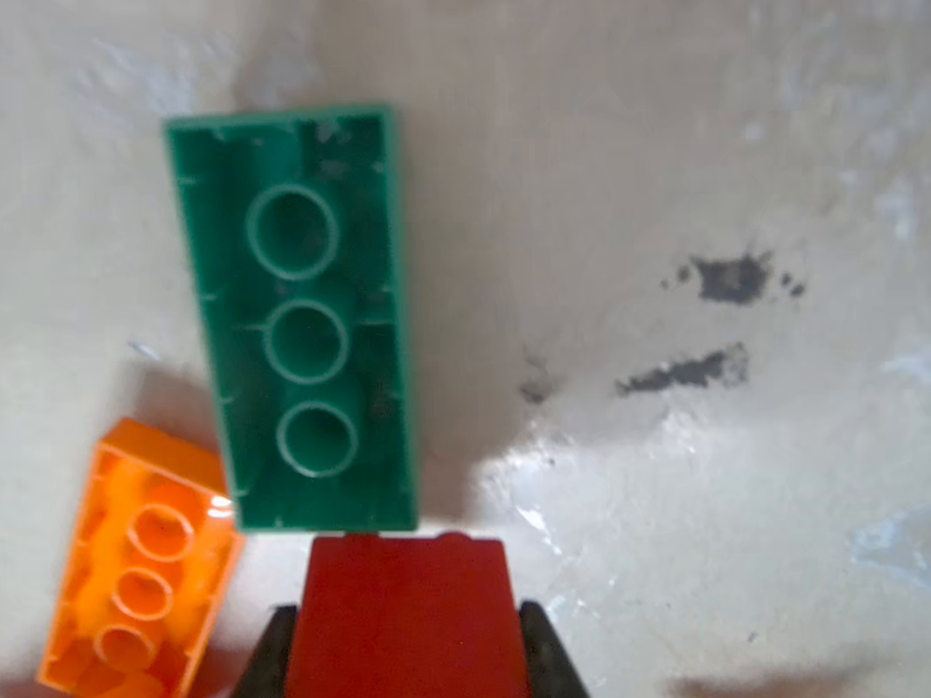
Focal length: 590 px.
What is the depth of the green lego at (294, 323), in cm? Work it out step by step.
Real size ≈ 3.1 cm
Edges: (205, 330), (405, 316)
Size in pixels = √((405 - 205)² + (330 - 316)²) = 200 px
Distance = focal length × real size / size in pixels = 590 × 3.1 / 200 = 9.1 cm
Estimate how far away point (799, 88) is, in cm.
9.4
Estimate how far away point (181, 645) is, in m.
0.127
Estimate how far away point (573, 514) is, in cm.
12.3
